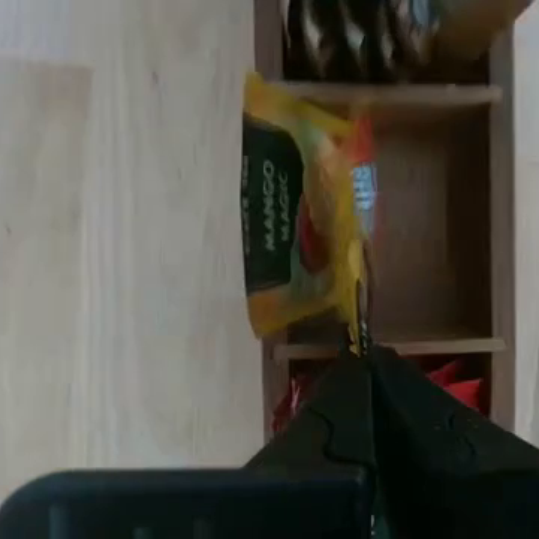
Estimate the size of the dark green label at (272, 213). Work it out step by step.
Physical size ~ 3.8 cm
Endpoints: (272, 126), (272, 286)
Size in pixels = 286 - 126 = 160 px
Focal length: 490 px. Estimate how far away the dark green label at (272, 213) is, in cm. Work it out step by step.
Distance from the camera = focal length * physical size / size in pixels = 490 * 3.8 / 160 = 11.6 cm
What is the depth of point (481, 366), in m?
0.153
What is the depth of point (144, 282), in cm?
18.7
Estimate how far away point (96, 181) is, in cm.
18.3
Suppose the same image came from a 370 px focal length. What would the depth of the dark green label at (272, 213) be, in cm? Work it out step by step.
Distance from the camera = focal length * physical size / size in pixels = 370 * 3.8 / 160 = 8.8 cm
